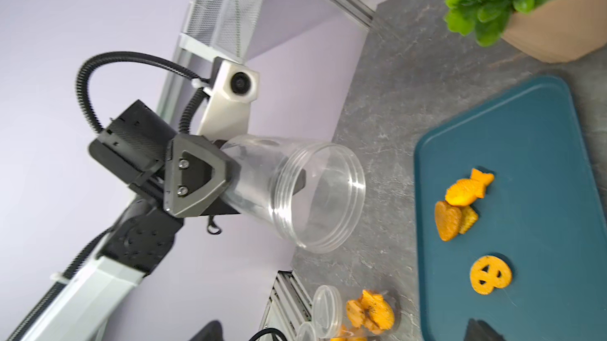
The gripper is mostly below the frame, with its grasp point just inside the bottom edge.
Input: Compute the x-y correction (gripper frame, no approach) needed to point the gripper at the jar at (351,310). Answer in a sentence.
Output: Aligning the claw with the jar at (351,310) in the end effector's frame takes 9 mm to the right and 263 mm down.
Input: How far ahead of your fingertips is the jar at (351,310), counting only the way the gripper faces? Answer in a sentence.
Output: Measured along the approach axis, the fingertips are short of the jar at (351,310) by 232 mm.
